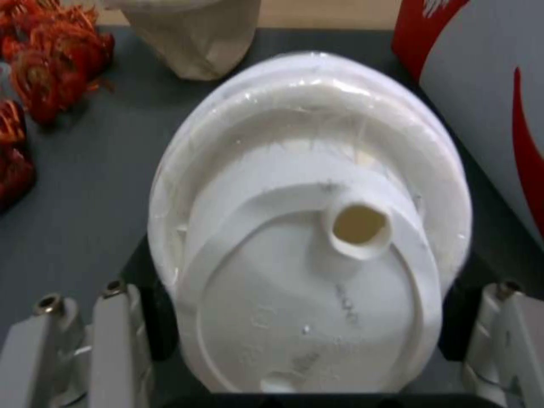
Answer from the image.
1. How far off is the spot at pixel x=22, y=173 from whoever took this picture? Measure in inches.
6.6
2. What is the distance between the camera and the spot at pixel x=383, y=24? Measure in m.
0.355
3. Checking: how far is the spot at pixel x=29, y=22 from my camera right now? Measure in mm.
271
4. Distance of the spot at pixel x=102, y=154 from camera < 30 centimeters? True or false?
true
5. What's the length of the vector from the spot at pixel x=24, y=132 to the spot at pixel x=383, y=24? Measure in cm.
38.3
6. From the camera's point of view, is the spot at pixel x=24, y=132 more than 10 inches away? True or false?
false
